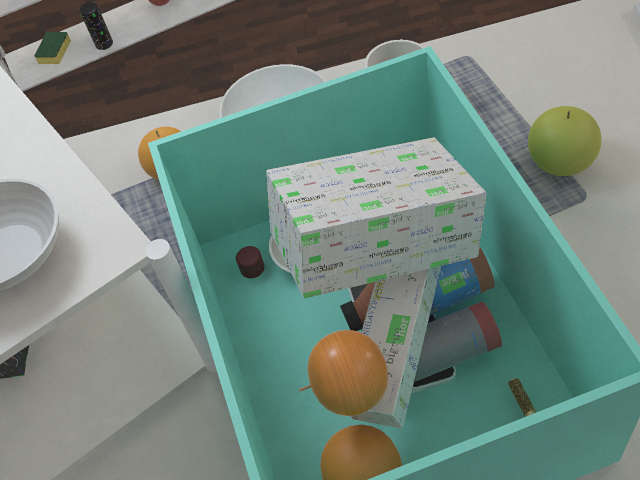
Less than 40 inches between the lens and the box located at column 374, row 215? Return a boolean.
true
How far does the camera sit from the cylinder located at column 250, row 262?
33.7 inches
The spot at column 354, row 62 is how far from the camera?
42.0 inches
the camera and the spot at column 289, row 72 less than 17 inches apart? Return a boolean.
false
